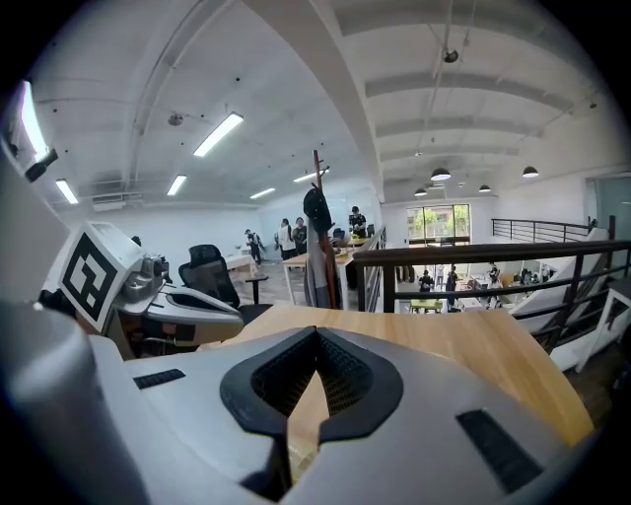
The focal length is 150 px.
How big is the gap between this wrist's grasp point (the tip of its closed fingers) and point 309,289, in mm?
1013

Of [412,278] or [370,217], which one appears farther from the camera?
[412,278]

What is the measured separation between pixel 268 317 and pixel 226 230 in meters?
5.426

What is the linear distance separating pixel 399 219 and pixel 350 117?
230.37 inches

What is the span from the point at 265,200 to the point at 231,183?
1549 millimetres

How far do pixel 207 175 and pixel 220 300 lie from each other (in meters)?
4.751

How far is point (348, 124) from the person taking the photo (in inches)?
44.59

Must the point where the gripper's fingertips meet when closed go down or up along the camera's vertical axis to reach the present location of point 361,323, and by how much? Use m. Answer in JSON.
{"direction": "down", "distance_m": 0.242}

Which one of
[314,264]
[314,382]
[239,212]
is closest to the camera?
[314,382]

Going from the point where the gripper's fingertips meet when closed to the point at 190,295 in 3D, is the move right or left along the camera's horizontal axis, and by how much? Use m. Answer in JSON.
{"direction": "left", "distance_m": 0.140}

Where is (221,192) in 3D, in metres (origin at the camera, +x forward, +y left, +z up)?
(4.653, 3.503, 2.204)

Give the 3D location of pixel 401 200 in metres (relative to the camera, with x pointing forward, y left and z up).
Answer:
(5.603, -3.565, 2.220)

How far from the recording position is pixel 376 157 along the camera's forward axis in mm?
1900

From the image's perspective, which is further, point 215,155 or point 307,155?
point 307,155

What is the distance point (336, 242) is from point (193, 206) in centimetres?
498.2

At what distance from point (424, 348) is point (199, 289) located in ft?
4.655

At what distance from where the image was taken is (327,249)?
3.381 feet

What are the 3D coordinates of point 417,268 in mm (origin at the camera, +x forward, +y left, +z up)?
(5939, -4506, -703)

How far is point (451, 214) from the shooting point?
16.152 ft

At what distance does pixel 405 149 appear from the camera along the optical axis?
3.704 m

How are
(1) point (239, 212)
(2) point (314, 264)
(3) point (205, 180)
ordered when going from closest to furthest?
(2) point (314, 264) < (3) point (205, 180) < (1) point (239, 212)

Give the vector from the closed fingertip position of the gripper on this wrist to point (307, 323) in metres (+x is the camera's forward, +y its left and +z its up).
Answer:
(0.526, 0.039, -0.262)

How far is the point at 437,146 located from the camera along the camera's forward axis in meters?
3.196

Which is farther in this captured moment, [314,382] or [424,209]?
[424,209]

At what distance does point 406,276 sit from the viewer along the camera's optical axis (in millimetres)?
5973

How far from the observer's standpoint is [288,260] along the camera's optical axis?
2.175m

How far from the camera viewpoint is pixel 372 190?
4.738 metres
